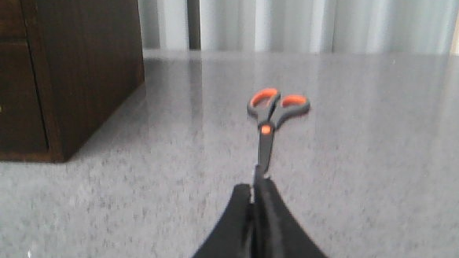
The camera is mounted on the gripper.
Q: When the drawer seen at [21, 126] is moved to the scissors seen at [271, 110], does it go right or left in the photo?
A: right
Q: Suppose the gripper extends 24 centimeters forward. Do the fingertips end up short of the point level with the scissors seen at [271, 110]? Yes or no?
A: yes
